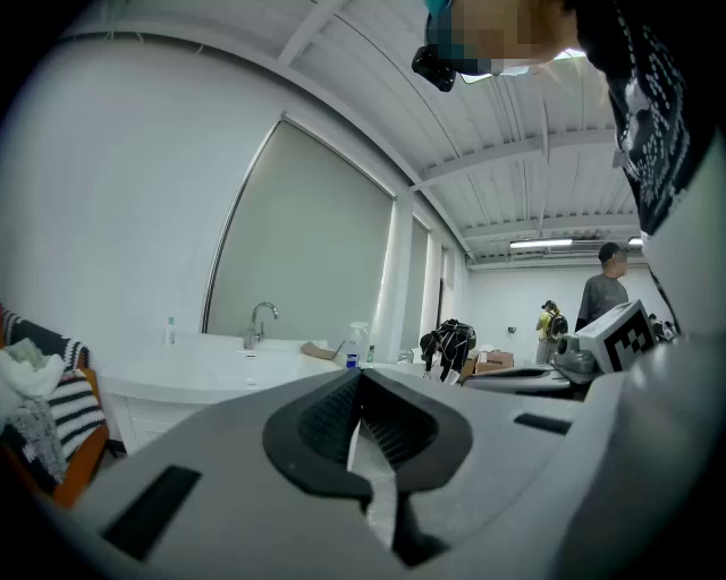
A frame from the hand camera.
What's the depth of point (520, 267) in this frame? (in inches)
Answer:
~133.7in.
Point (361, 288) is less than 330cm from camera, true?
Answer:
Yes.
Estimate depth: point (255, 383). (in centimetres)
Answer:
~65.6cm.
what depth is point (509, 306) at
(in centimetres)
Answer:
~344.5cm.
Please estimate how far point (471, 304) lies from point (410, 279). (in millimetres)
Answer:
~2734mm.
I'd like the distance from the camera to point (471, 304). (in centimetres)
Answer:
~403.5cm.
